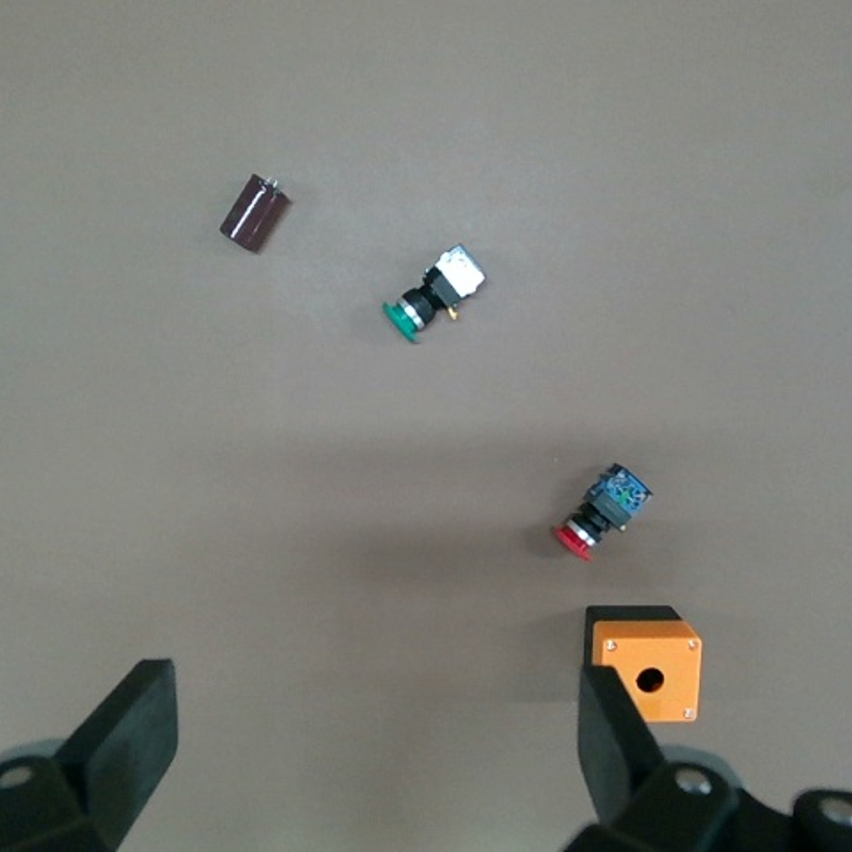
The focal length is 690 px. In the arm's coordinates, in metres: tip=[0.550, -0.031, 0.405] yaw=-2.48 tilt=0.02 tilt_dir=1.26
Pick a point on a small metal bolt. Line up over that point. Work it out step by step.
Small metal bolt: pixel (836, 808)
Spot straight below the gripper: (417, 440)
Gap right in the image ≈ 0.068 m
Gap up in the image ≈ 0.014 m, ignoring height (the point only appears below the landing spot because of the viewpoint)
Image right, in the arm's axes = (cos(yaw), sin(yaw)) = (cos(-2.48), sin(-2.48)) = (-0.789, -0.614)
Image up, in the arm's axes = (-sin(yaw), cos(yaw)) = (0.614, -0.789)
Move = gap right × image right + gap up × image up = 0.068 × (-0.789, -0.614) + 0.014 × (0.614, -0.789) = (-0.045, -0.053) m
New position = tip + move = (0.550, -0.031) + (-0.045, -0.053) = (0.505, -0.084) m
Distance to move = √((-0.045)² + (-0.053)²) = 0.070 m
Lined up before moving (within 0.02 m)? 0.070 ≥ 0.02, so no
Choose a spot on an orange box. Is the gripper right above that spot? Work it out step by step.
Orange box: pixel (646, 643)
Spot straight below the gripper: (417, 440)
Gap right in the image ≈ 0.176 m
Gap up in the image ≈ -0.153 m
Image right, in the arm's axes = (cos(yaw), sin(yaw)) = (cos(-2.48), sin(-2.48)) = (-0.789, -0.614)
Image up, in the arm's axes = (-sin(yaw), cos(yaw)) = (0.614, -0.789)
Move = gap right × image right + gap up × image up = 0.176 × (-0.789, -0.614) + (-0.153) × (0.614, -0.789) = (-0.233, 0.013) m
New position = tip + move = (0.550, -0.031) + (-0.233, 0.013) = (0.317, -0.018) m
Distance to move = √((-0.233)² + 0.013²) = 0.233 m
Lined up (within 0.02 m)? 0.233 ≥ 0.02, so no
